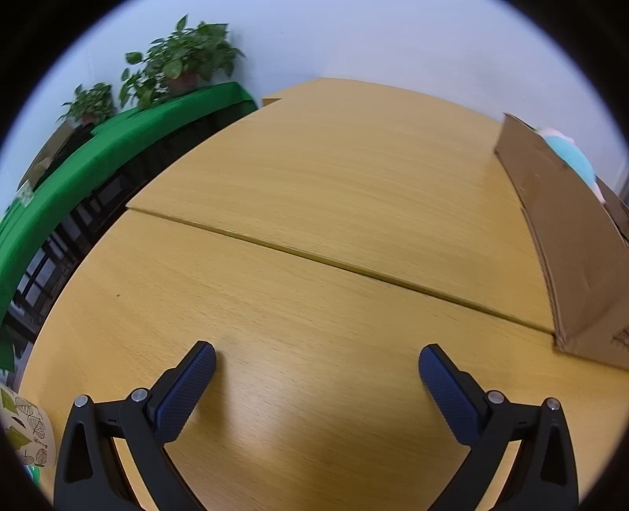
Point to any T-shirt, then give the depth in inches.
not in this picture
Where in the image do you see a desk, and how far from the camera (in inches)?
(x=315, y=197), 7.2 in
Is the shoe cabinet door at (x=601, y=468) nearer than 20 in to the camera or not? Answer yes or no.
not found
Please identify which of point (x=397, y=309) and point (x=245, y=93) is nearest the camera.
point (x=397, y=309)
